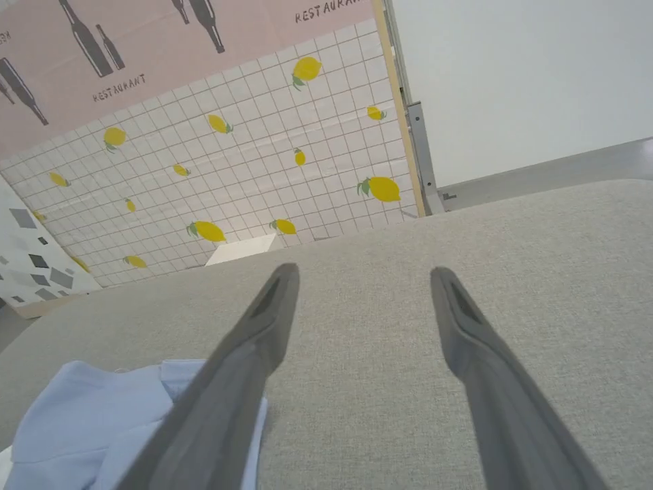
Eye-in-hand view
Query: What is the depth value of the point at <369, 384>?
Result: 10.8 inches or so.
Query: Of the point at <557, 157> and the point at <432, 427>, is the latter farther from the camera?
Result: no
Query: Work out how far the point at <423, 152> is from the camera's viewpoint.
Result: It's 40.3 inches away.
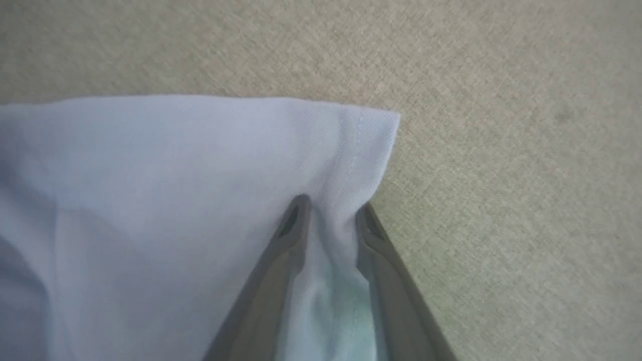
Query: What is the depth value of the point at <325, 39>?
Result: 3.5 inches or so.
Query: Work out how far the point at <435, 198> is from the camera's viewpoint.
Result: It's 3.8 inches away.
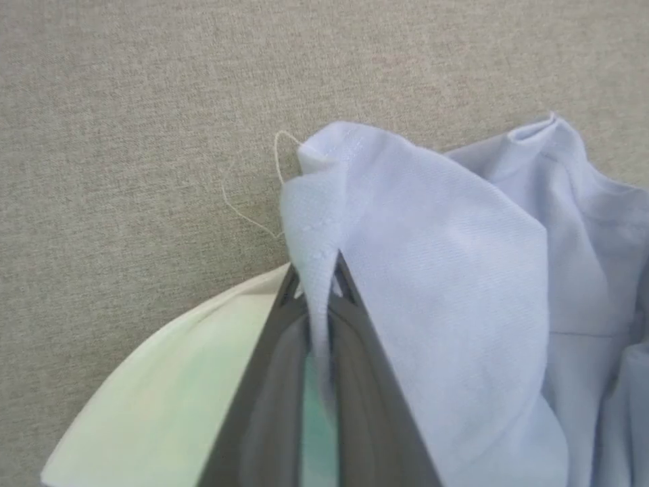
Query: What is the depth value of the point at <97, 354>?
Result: 5.5 inches or so.
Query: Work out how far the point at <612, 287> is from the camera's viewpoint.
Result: It's 7.0 inches away.
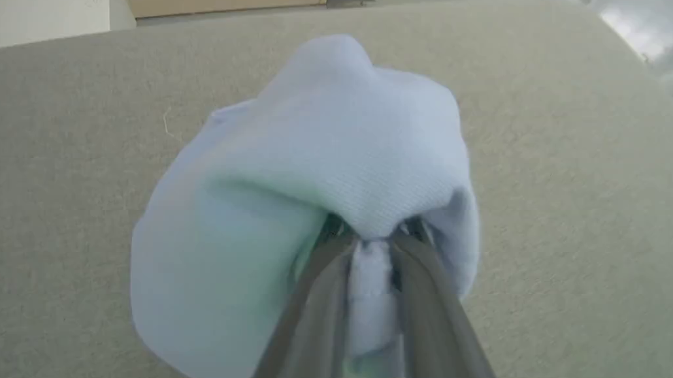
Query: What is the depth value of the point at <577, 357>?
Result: 9.3 inches or so.
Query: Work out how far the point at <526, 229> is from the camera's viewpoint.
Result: It's 10.4 inches away.
